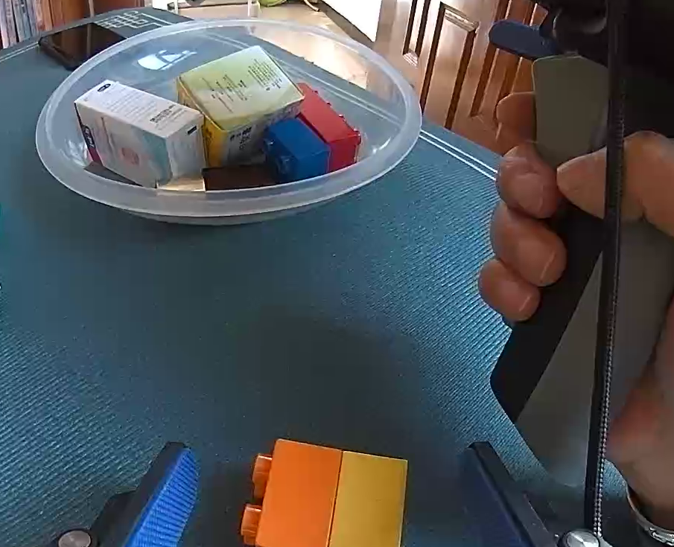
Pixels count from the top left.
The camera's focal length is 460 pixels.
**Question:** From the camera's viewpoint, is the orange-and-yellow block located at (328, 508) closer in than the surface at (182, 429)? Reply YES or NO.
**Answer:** YES

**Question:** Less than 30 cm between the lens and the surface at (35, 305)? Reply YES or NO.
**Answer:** YES

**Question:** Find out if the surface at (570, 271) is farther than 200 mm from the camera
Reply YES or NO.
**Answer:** NO

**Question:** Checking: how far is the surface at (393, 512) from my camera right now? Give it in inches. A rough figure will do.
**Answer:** 5 in

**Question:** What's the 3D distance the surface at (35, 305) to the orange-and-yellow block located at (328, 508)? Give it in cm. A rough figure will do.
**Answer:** 15 cm

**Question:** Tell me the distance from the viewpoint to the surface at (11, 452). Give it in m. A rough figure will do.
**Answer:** 0.12 m

